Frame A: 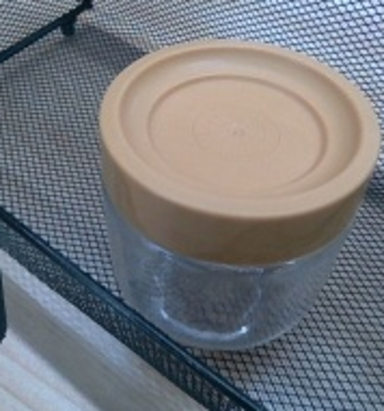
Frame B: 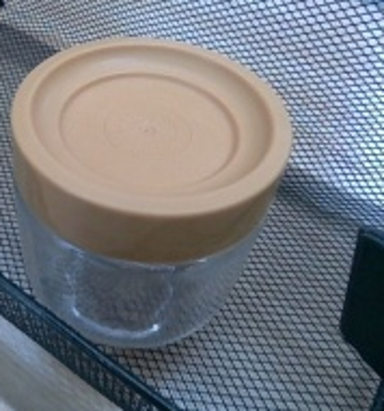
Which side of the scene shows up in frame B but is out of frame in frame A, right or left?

Right

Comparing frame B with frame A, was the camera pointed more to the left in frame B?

No

